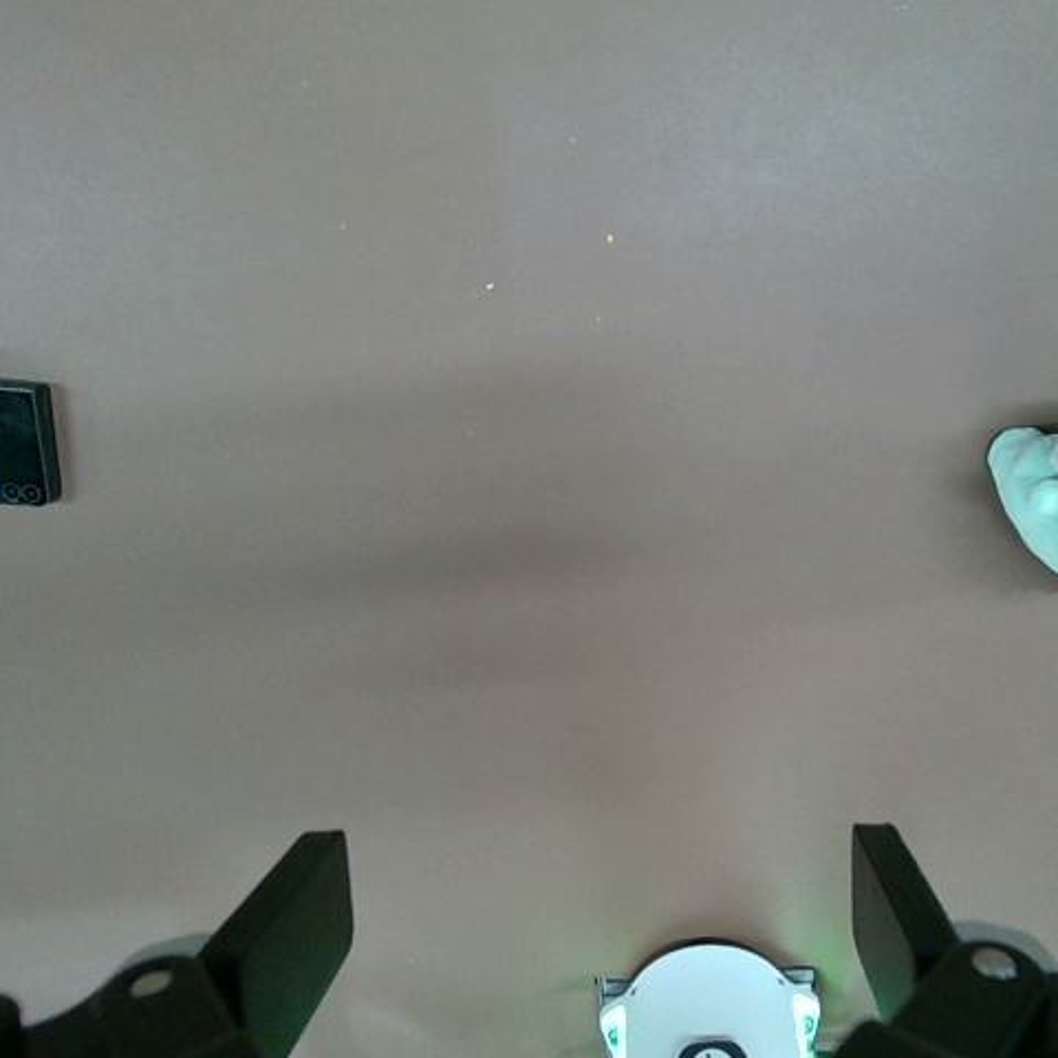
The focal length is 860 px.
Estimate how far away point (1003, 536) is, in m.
0.599
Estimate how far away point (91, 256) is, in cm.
54.0
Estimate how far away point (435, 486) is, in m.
0.588
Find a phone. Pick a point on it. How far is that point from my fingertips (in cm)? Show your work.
Where the fingertips would meet: pixel (601, 843), depth: about 16.4 cm
Phone: pixel (1, 441), depth: about 56.4 cm
Forward = object depth - fingertip depth = 56.4 - 16.4 = 40.0 cm
Right of the fingertips: about -42.8 cm
Down from the fingertips: about -12.0 cm
Straight-line distance = sqrt(forward^2 + right^2 + down^2) = sqrt(40.0^2 + (-42.8)^2 + (-12.0)^2) = 59.8 cm
